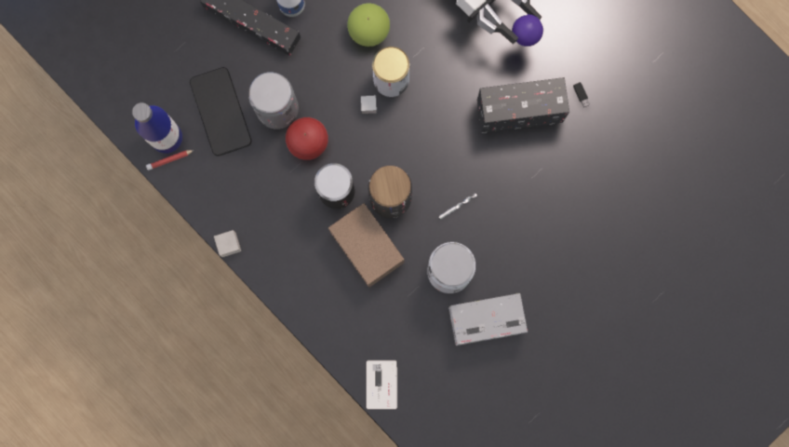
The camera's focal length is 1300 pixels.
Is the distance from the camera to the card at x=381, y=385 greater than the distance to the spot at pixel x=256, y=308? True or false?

false

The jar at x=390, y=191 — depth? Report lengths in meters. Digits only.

2.24

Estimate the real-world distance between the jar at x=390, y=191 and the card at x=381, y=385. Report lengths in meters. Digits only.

0.36

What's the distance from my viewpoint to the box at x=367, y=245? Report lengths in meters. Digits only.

2.30

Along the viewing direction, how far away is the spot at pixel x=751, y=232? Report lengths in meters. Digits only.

2.38

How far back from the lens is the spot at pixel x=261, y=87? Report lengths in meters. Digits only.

2.27

